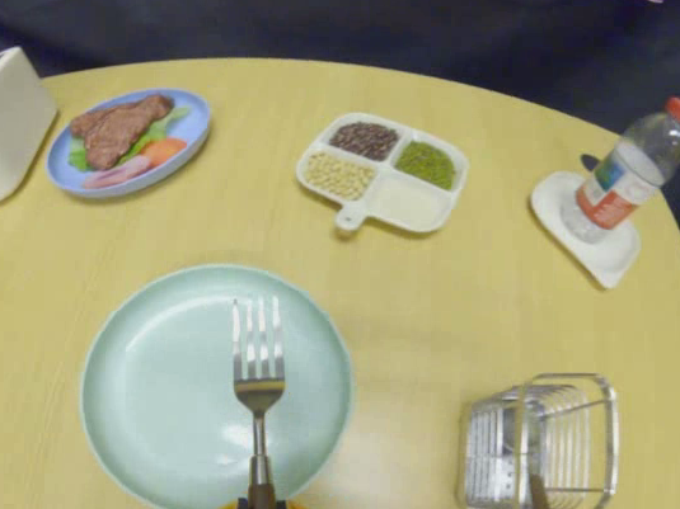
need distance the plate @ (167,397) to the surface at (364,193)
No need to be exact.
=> Around 27 centimetres, point to point.
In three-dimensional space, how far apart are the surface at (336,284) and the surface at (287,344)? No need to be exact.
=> Estimated: 8 centimetres.
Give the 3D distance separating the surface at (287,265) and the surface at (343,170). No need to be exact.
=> My estimate is 13 centimetres.
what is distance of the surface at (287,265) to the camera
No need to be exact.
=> It's roughly 35 centimetres from the lens.
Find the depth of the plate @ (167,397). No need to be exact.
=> I'd estimate 26 centimetres.
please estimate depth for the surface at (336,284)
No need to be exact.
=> Close to 35 centimetres.
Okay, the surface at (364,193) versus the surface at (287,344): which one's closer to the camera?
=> The surface at (287,344), by the look of it.
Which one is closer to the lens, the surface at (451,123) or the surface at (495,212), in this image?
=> The surface at (495,212) is in front.
